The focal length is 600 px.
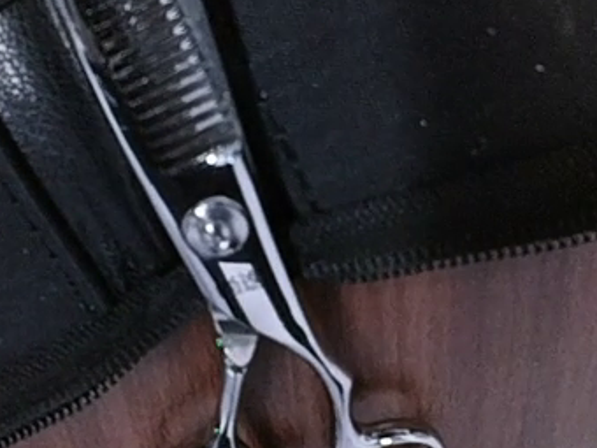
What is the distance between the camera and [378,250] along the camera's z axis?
8.0 centimetres

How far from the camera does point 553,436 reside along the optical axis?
12.5cm

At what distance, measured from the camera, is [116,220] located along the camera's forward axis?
0.271ft

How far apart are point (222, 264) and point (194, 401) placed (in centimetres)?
3.9

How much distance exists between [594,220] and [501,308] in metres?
0.036

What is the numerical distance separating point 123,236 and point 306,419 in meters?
0.053

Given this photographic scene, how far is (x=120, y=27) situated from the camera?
0.214 ft

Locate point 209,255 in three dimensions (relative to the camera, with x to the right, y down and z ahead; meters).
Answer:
(-0.012, 0.004, 0.080)

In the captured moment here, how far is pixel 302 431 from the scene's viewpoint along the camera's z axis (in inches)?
4.44

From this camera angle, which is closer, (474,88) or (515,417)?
(474,88)

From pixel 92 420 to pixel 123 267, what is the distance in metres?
0.040

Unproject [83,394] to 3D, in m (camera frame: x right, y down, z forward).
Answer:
(-0.033, 0.027, 0.086)

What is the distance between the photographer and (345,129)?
2.97 inches

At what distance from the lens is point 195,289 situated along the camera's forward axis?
0.279 ft

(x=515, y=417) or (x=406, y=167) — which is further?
(x=515, y=417)

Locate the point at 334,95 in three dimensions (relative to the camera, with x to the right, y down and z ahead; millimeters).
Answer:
(4, -16, 73)

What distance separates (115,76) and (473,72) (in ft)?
0.144

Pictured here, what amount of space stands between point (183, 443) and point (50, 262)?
49 mm

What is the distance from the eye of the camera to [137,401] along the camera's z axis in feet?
0.345

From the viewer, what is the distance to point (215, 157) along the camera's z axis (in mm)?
74

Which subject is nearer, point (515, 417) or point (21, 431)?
point (21, 431)
